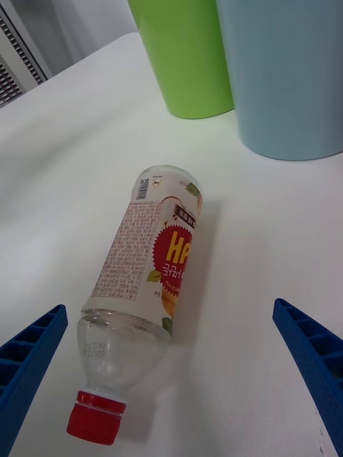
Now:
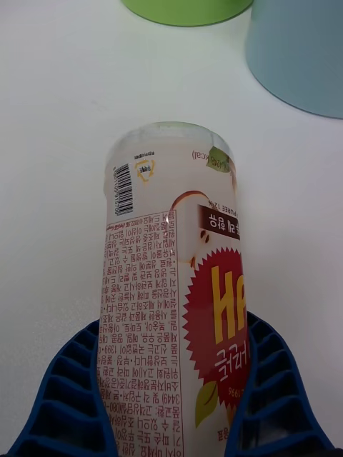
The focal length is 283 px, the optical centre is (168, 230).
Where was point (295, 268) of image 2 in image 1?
[242, 257]
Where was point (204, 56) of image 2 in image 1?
[212, 134]
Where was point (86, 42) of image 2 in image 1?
[143, 136]
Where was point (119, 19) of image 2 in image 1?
[165, 120]
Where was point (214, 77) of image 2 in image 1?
[215, 145]
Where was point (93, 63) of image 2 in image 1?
[144, 147]
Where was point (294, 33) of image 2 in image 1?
[248, 114]
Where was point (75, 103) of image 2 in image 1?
[130, 170]
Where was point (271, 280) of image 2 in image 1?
[224, 265]
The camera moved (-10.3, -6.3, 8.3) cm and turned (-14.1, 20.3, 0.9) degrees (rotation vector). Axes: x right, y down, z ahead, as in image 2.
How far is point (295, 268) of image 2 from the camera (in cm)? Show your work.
Same point in image 1: (242, 257)
Lens distortion: small
Corrected for the turn = (242, 257) rotated by (14.1, -20.3, -0.9) degrees = (140, 186)
Parallax in x = 140 − 295 = -155 px
Pixels from centre = 140 − 168 = -28 px
Depth = (focal length × move right − pixels from centre × move ahead) ÷ parallax = (283 × (-10.3) − (-28) × 8.3) ÷ (-155) = (-2914.9 − (-232.4)) ÷ (-155) = -2682.5 ÷ (-155) = 17.3 cm
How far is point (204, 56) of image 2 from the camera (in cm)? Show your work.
Same point in image 1: (212, 134)
Lens distortion: small
Corrected for the turn = (212, 134) rotated by (14.1, -20.3, -0.9) degrees = (107, 45)
Parallax in x = 107 − 204 = -97 px
Pixels from centre = 107 − 168 = -61 px
Depth = (focal length × move right − pixels from centre × move ahead) ÷ parallax = (283 × (-10.3) − (-61) × 8.3) ÷ (-97) = (-2914.9 − (-506.3)) ÷ (-97) = -2408.6 ÷ (-97) = 24.8 cm
